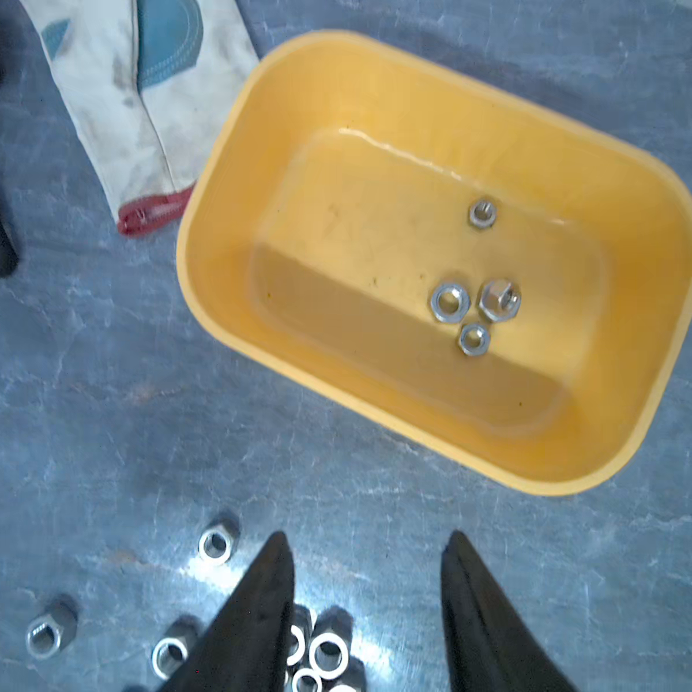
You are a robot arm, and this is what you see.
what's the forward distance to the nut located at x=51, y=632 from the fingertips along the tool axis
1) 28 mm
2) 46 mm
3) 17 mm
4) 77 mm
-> 4
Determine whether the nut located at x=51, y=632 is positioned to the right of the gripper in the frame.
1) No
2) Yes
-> 1
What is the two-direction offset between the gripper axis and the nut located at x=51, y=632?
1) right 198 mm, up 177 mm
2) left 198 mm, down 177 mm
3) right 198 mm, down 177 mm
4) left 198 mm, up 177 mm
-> 2
